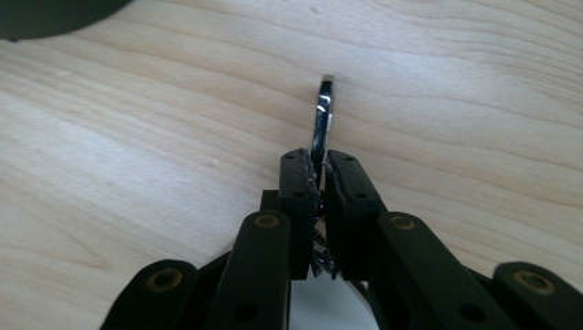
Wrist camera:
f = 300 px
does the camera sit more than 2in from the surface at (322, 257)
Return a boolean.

true

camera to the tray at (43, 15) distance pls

about 4.1in

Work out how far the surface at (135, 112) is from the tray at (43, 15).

about 1.7in

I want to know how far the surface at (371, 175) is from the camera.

about 4.6in

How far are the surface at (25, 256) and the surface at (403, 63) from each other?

about 6.5in

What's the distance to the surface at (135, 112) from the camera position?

about 4.4in

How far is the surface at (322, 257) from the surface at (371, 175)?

about 1.6in

